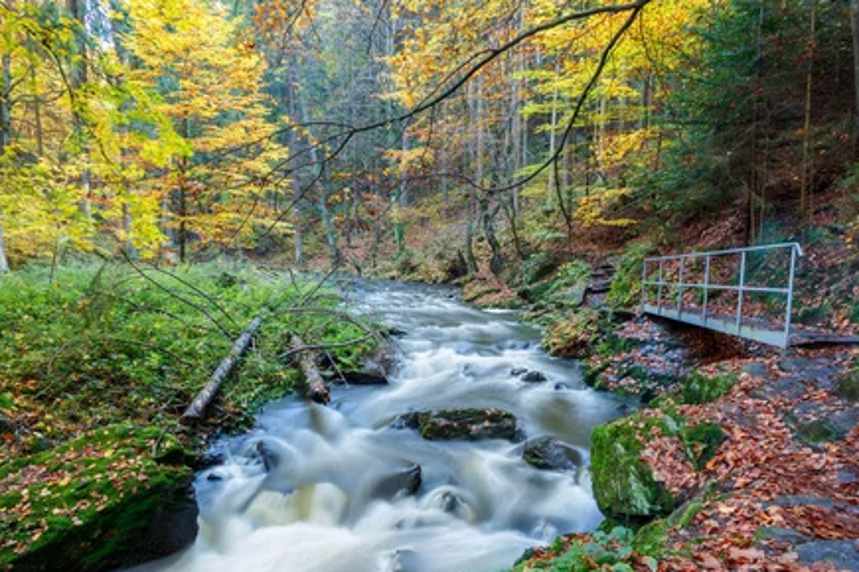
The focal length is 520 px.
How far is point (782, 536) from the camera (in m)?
3.061
